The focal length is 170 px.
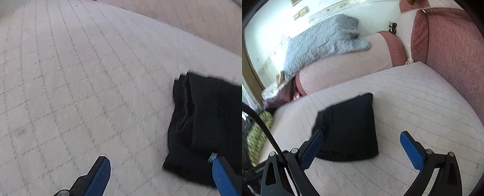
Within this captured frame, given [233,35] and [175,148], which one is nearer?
[175,148]

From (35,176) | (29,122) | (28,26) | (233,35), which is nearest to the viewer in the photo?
(35,176)

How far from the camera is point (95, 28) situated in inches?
14.66

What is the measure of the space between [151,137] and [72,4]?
1.395 ft

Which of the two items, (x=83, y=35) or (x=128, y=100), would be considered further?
(x=83, y=35)

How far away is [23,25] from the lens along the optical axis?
0.344m

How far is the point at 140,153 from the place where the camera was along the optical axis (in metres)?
0.215

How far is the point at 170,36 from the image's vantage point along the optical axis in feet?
1.355

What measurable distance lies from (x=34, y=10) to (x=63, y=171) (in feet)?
1.376

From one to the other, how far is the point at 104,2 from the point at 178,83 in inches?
15.64

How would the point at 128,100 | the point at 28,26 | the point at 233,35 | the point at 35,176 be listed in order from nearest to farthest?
1. the point at 35,176
2. the point at 128,100
3. the point at 28,26
4. the point at 233,35

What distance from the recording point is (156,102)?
0.271m

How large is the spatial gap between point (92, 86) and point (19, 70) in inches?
5.38

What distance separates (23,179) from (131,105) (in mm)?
184

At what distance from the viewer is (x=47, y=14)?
1.271ft

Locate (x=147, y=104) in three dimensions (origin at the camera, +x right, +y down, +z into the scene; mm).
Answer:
(40, 11, 266)

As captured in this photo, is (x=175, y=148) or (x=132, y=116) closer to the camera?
(x=175, y=148)

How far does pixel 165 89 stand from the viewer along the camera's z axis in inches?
11.49

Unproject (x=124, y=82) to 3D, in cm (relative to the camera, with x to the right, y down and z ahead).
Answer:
(0.5, -2.5, 28.6)

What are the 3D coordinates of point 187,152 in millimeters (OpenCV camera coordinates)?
(77, 65, 189)

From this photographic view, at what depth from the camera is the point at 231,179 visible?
0.068 metres

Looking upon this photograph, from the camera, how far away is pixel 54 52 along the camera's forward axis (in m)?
0.304

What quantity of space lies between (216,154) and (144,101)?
134 mm
